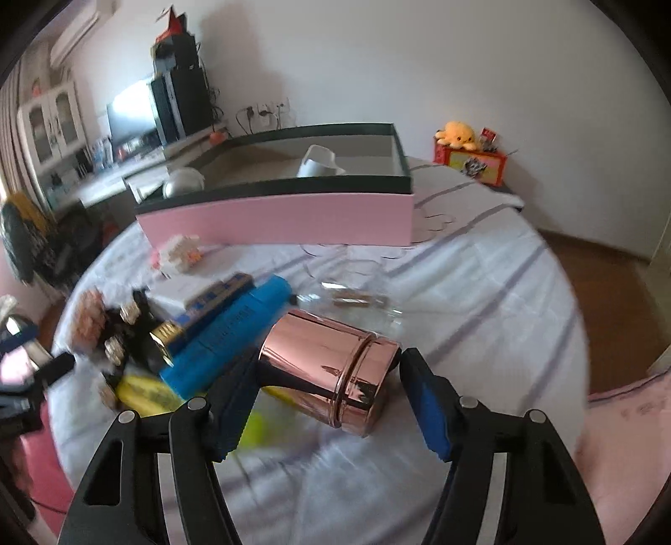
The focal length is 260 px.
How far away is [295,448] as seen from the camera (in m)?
0.102

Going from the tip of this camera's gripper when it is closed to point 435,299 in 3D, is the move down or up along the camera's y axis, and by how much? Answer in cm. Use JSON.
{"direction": "up", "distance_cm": 2.8}

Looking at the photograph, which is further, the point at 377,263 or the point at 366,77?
the point at 366,77

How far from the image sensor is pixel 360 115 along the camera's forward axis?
104.4 centimetres

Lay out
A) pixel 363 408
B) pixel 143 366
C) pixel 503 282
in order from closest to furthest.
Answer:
1. pixel 363 408
2. pixel 143 366
3. pixel 503 282

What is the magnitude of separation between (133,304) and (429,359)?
0.191 m

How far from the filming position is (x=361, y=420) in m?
0.087

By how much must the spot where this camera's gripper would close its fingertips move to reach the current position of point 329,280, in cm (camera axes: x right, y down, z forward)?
(-0.1, -4.1, 5.2)

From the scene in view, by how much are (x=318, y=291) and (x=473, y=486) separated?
14.6cm

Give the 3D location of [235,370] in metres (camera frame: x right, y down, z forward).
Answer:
(-0.036, 0.031, 0.090)

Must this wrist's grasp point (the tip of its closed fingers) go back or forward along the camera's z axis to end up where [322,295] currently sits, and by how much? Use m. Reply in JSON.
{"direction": "forward", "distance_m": 0.038}

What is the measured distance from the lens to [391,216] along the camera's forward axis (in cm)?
18.4

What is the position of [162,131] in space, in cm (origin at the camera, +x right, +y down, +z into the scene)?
(-77.6, -72.7, 85.1)

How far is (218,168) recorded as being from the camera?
0.351m

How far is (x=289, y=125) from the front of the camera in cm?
112.3

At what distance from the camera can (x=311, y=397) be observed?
91 millimetres

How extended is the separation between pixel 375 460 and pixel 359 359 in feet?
0.166

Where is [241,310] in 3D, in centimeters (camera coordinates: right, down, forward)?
(-5.2, 1.4, 14.7)

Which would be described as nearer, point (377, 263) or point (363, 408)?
point (363, 408)

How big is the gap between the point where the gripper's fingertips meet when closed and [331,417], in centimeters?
4.1

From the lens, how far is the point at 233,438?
7.1 cm

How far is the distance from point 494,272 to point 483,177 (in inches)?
43.34

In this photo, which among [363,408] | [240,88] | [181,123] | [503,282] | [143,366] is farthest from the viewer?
[240,88]

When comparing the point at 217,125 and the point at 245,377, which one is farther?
the point at 217,125

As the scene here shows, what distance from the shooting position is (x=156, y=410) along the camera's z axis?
0.347 feet

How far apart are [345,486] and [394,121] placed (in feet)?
4.394

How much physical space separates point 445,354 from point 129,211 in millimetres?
2461
